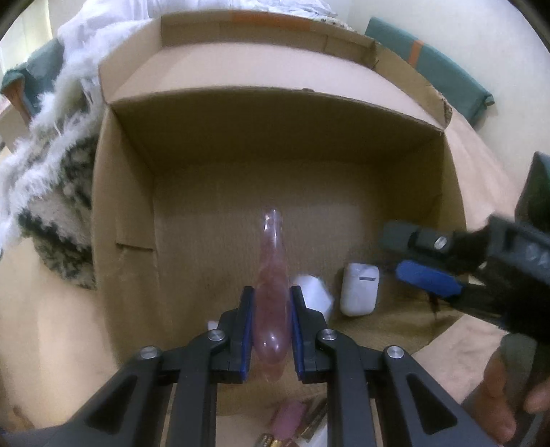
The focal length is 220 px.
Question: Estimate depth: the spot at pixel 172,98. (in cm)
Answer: Maybe 10.4 centimetres.

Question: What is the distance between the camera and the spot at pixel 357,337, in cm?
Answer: 16.8 centimetres.

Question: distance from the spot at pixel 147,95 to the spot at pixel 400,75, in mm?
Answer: Best guess: 277 millimetres.

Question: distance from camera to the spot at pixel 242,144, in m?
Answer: I'd say 0.179 metres.

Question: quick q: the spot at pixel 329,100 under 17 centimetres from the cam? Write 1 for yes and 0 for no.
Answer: 1

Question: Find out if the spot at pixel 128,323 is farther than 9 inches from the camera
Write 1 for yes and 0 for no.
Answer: 0

